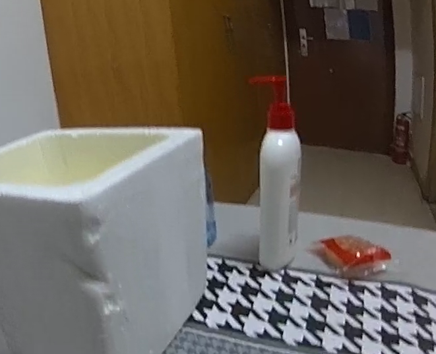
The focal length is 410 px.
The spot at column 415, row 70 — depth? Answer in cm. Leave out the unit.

308

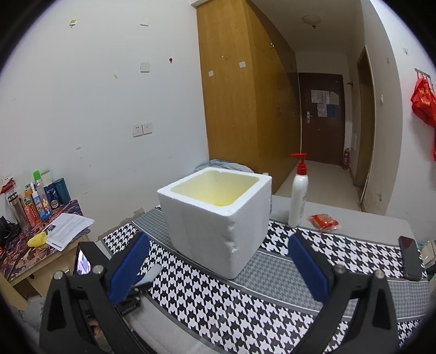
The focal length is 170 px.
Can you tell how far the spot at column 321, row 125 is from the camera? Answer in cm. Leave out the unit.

290

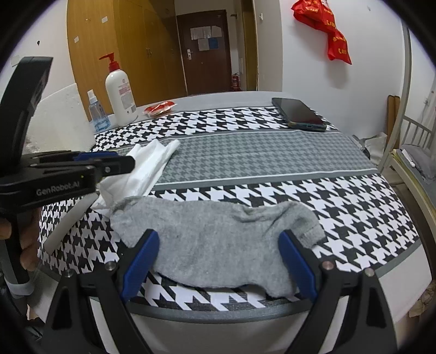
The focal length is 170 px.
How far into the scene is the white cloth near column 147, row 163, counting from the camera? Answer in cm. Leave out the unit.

19

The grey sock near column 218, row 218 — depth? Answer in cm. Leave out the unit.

13

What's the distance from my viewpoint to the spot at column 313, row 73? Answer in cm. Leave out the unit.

89

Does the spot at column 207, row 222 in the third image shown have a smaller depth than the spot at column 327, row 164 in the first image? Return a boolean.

True

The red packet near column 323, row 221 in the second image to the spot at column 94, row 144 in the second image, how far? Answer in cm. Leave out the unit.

125

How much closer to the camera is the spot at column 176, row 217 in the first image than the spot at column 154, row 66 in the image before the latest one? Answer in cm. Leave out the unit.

74

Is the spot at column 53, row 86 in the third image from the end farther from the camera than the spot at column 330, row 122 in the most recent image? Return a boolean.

True

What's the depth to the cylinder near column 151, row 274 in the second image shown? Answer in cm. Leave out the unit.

30

